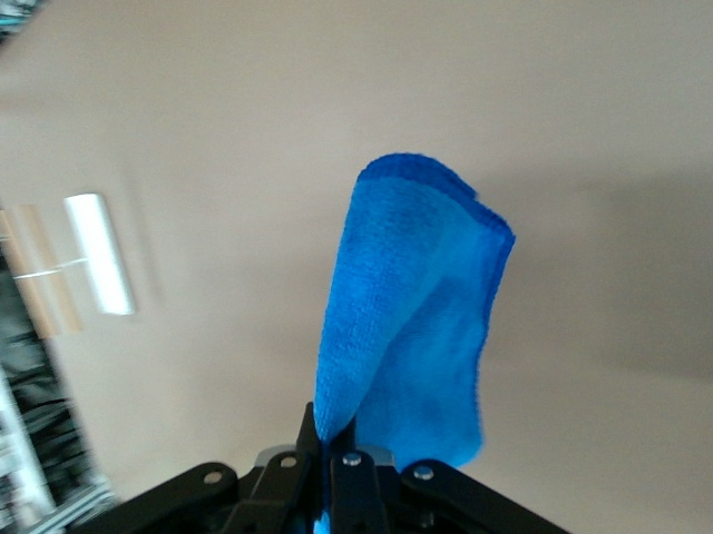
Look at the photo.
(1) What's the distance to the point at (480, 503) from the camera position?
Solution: 0.096 m
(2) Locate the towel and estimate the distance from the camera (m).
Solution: (412, 335), 0.159 m
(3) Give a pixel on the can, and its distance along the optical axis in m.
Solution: not in view
